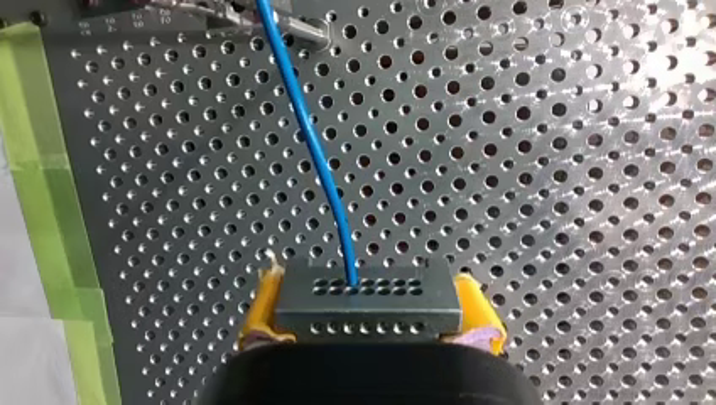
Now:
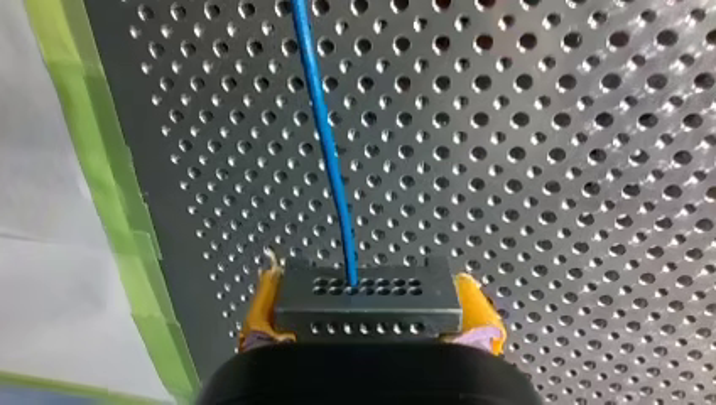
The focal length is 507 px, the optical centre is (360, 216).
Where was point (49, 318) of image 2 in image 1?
out of view
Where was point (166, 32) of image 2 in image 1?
[174, 395]
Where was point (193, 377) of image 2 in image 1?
out of view
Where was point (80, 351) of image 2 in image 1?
out of view
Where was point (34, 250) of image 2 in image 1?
out of view
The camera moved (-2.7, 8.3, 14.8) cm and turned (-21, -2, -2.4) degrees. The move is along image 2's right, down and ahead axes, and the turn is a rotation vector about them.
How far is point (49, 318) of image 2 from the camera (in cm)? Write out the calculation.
In image 1: out of view, so can't triangulate
Depth by eye ≈ 47.6 cm
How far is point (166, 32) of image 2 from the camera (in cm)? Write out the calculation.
In image 1: (174, 395)
Lens distortion: small
Without the rotation = (174, 395) rotated by (21, 2, 2.4) degrees = (200, 194)
Shift in y = 194 − 32 = 162 px
Pixels from centre = 194 − 216 = -22 px
Depth = (focal length × move down − pixels from centre × move ahead) / shift = (507 × 8.3 − (-22) × 14.8) / 162 = (4208.1 − (-325.6)) / 162 = 4533.7 / 162 = 28.0 cm
